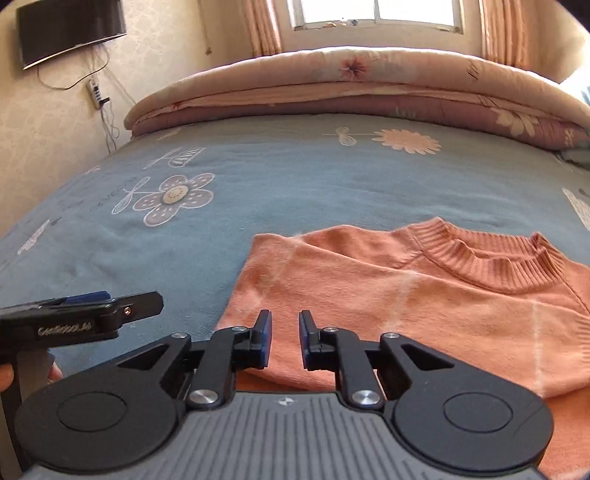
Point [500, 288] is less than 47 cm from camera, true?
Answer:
Yes.
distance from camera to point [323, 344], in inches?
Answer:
3.6 in.
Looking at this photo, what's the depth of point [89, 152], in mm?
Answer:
1248 mm.
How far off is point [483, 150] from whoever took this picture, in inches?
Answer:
17.9 in.
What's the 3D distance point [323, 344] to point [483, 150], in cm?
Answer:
61.2 cm.
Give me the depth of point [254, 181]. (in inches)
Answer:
17.3 in.
